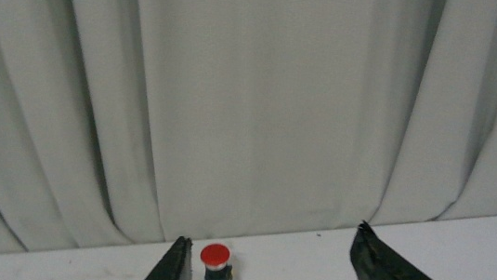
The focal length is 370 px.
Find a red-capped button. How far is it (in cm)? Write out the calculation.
Pixel: (215, 255)
Edge pixels: (201, 256), (228, 256)
Size in pixels = 228 - 201 = 27 px
True size ≈ 3.3 cm
Depth = focal length · true size / size in pixels = 370 · 3.3 / 27 = 45.2 cm
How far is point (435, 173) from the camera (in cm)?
52.5
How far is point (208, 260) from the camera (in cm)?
43.1
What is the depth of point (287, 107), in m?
0.449
